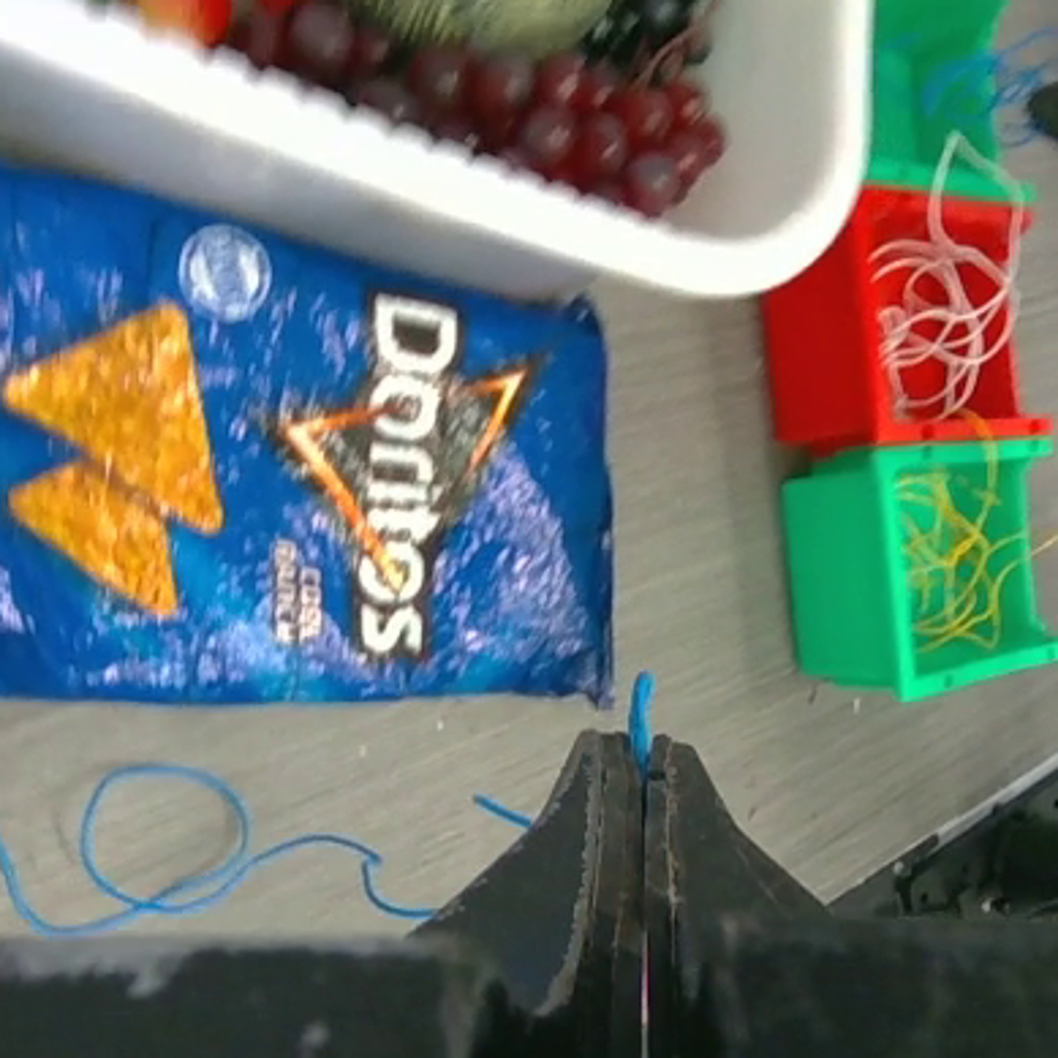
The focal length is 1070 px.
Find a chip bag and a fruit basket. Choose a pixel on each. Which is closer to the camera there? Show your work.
Chip bag: pixel (131, 450), depth ≈ 35.2 cm
Fruit basket: pixel (4, 50), depth ≈ 22.6 cm
Compare the depths: 22.6 < 35.2
Closer: fruit basket
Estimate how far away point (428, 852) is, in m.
0.441
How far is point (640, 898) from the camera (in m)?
0.088
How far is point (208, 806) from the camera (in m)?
0.388
